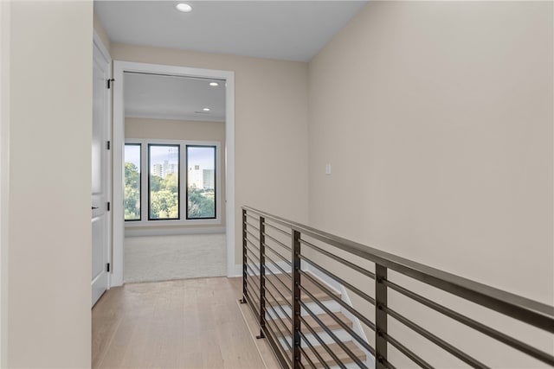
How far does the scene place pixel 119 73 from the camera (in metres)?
3.49

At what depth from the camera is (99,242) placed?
3.17 m

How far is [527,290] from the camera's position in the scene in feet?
4.67

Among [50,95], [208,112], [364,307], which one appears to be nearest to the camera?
[50,95]

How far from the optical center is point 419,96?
84.0 inches

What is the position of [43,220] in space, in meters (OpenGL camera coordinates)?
(-0.77, -0.12, -1.09)

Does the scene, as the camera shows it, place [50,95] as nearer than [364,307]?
Yes

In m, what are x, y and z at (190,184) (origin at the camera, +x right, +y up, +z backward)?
(-2.03, 0.00, -7.70)

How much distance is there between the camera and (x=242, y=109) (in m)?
3.86

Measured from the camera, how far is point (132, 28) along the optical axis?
10.2 feet

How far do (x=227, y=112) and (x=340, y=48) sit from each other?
1430 mm

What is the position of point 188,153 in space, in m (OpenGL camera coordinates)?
(-2.04, 0.72, -7.61)

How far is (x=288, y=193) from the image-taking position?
401 cm

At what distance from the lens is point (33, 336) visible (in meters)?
1.01

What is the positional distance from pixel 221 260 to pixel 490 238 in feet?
12.3

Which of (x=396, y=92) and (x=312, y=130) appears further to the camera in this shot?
(x=312, y=130)

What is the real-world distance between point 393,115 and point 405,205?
664 millimetres

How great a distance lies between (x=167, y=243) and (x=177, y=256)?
1319mm

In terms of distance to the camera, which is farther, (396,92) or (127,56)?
(127,56)

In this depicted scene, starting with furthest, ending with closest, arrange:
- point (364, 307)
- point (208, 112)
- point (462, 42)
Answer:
point (208, 112), point (364, 307), point (462, 42)

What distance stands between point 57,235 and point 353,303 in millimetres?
2498

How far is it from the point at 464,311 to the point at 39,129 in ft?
6.71

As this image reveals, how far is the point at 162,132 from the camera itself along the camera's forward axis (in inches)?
288
